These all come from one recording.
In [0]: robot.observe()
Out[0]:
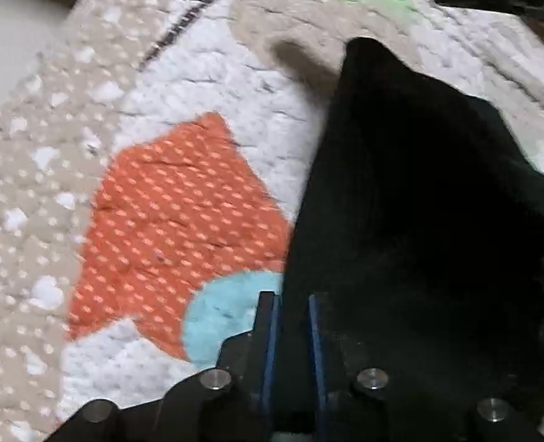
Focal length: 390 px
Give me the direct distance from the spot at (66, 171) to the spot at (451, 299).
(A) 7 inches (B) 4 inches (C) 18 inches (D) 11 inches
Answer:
A
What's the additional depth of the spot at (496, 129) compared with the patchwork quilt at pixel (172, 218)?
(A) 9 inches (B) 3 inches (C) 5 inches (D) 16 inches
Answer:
B
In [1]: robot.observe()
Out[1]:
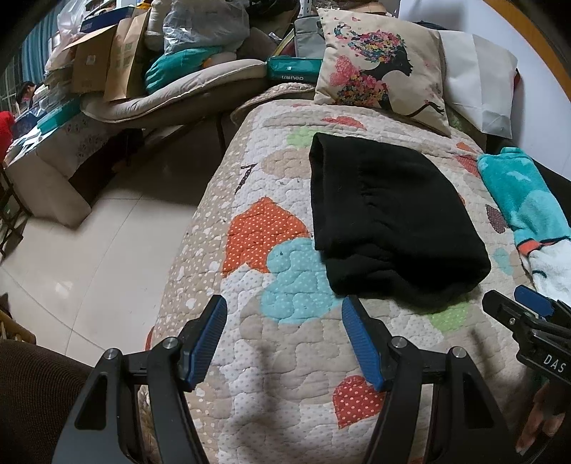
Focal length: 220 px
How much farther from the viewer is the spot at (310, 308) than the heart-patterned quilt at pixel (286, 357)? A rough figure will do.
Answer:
1 inch
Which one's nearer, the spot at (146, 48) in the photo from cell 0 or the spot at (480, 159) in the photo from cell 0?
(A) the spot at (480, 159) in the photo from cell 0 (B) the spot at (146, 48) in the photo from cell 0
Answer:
B
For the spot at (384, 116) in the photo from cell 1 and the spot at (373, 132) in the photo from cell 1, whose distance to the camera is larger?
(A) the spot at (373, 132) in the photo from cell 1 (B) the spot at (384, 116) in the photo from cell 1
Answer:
B
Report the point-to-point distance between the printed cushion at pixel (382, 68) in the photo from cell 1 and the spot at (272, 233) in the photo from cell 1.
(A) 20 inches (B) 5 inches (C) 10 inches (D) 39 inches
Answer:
A
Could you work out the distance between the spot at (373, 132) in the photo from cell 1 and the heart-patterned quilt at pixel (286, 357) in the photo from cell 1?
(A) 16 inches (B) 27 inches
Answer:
A
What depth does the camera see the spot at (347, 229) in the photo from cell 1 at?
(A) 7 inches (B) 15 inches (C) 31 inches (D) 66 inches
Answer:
A
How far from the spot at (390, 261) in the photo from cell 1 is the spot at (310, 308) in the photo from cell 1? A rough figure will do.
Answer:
3 inches
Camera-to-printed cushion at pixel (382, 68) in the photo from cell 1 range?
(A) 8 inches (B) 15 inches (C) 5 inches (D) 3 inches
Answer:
B
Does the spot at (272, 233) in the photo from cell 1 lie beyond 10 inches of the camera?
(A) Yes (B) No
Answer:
B
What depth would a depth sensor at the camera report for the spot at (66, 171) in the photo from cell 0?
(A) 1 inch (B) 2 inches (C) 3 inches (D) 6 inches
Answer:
D
